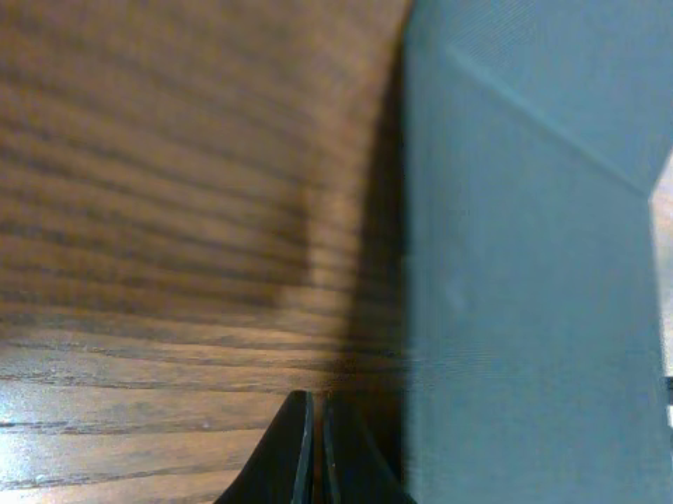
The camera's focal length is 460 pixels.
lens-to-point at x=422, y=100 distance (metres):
0.118
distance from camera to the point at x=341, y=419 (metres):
0.077
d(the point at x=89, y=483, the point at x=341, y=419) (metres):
0.063
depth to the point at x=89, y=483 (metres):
0.096
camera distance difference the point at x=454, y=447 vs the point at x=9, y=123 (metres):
0.081
